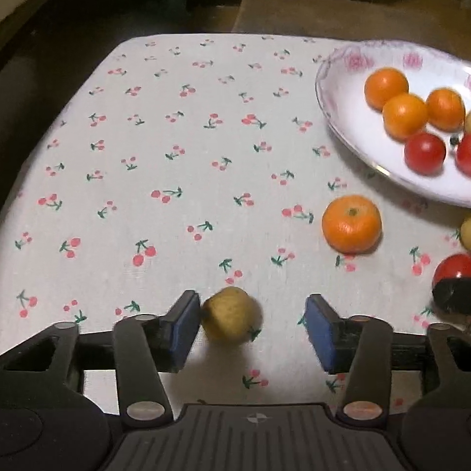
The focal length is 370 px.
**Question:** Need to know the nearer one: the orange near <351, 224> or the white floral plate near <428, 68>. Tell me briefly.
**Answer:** The orange, I think.

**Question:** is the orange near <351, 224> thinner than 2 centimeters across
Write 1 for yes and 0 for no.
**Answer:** 0

